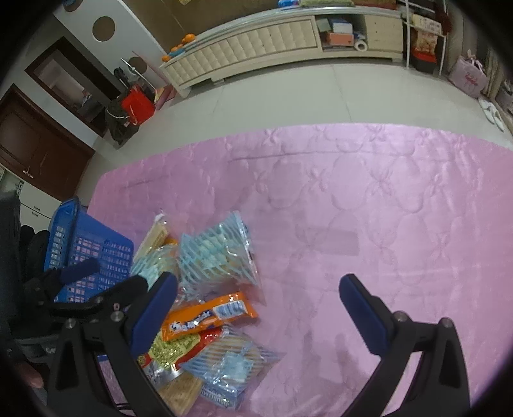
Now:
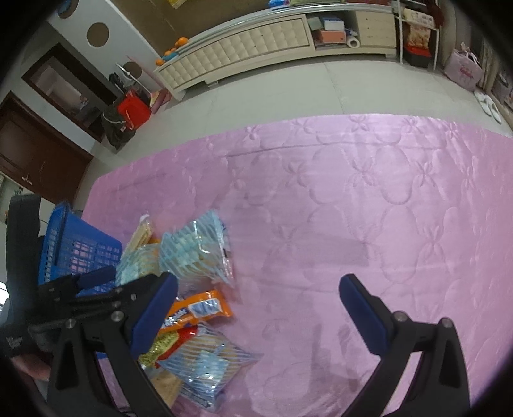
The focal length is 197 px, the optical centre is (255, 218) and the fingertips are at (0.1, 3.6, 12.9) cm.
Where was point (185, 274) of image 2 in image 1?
[210, 276]
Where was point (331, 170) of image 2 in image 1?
[351, 178]
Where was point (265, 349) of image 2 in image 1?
[288, 348]
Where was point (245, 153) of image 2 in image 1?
[266, 157]
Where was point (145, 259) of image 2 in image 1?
[164, 262]
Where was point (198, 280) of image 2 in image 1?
[221, 282]
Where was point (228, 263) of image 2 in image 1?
[253, 266]
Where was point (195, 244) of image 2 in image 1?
[222, 247]
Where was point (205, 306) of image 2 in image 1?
[230, 307]
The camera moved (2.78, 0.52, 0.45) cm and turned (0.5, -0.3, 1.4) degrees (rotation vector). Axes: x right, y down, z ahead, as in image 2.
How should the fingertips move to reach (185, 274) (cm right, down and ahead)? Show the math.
In image 1: (210, 276)
Lens distortion: too large to triangulate
Estimated depth ~ 18.8 cm
Right of the camera ~ -7.3 cm
Down from the camera ~ 5.7 cm
Offset = (right, down, depth) - fingertips = (-7.3, 5.7, 18.8) - (0.1, 3.6, 12.9) = (-7.4, 2.1, 5.9) cm
Would closing now pinch that exact spot? no
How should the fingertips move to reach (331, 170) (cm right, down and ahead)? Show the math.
In image 1: (351, 178)
Lens distortion: too large to triangulate
Estimated depth ~ 20.5 cm
Right of the camera ~ 8.6 cm
Down from the camera ~ -5.4 cm
Offset = (right, down, depth) - fingertips = (8.6, -5.4, 20.5) - (0.1, 3.6, 12.9) = (8.5, -9.0, 7.6) cm
Would closing now pinch that exact spot? no
